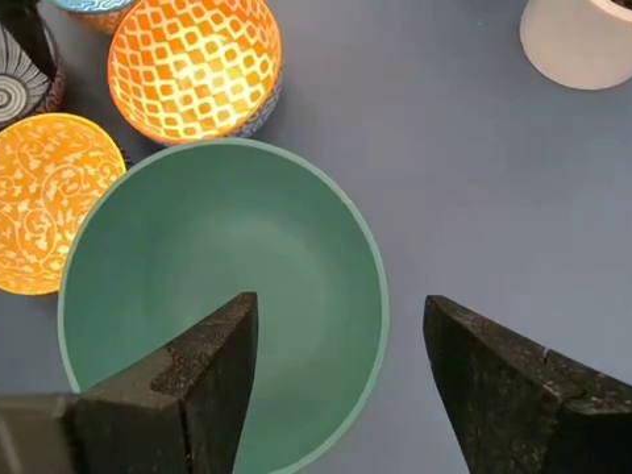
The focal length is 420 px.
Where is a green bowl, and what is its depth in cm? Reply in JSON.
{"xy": [219, 275], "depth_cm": 25.2}
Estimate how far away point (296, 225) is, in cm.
22.6
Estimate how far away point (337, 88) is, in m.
0.327
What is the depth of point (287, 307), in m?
0.237
